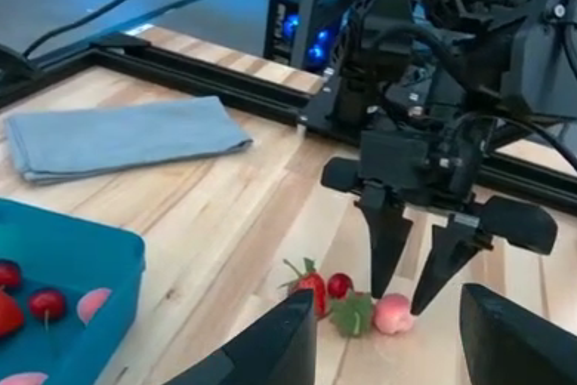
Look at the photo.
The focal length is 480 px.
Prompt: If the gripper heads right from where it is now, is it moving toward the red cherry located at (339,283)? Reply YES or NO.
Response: NO

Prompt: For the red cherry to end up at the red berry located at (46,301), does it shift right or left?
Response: left

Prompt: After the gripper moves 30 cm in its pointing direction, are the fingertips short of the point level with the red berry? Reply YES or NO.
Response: NO

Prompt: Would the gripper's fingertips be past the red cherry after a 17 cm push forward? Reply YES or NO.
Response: NO

